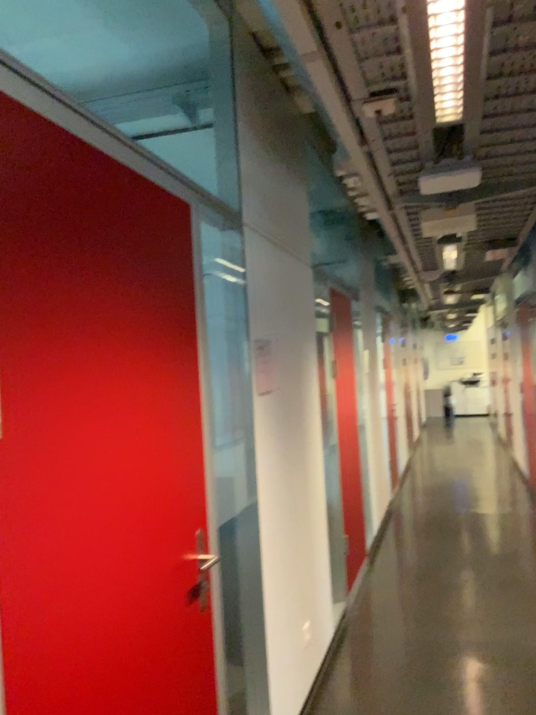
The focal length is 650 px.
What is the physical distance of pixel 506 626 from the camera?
3.80 meters

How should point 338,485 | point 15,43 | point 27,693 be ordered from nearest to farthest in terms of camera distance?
point 27,693 → point 15,43 → point 338,485

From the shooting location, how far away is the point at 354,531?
15.2 ft

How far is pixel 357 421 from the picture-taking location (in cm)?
473

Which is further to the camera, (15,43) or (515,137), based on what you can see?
(15,43)

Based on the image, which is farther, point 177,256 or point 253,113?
point 253,113

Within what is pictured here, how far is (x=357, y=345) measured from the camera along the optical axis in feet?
16.0

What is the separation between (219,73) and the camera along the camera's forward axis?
251cm

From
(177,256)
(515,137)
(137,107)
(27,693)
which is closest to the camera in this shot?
(27,693)

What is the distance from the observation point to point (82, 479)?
1.31m

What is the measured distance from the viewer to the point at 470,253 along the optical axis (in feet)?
13.8

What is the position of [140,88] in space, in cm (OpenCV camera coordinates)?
(-61, -130, 314)

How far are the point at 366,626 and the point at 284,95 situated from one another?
9.92 feet

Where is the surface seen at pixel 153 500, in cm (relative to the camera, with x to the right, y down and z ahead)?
(-29, 36, 162)

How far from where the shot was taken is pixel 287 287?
10.3 ft

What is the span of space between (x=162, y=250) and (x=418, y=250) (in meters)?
2.64

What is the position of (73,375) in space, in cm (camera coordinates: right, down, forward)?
(-39, 4, 130)

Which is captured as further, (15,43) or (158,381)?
(15,43)

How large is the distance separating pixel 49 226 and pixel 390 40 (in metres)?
0.89

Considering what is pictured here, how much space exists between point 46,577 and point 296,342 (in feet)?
7.15

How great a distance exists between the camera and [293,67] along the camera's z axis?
2847 mm

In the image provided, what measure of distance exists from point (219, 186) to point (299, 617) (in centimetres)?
195

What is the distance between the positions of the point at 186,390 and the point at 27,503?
0.75m
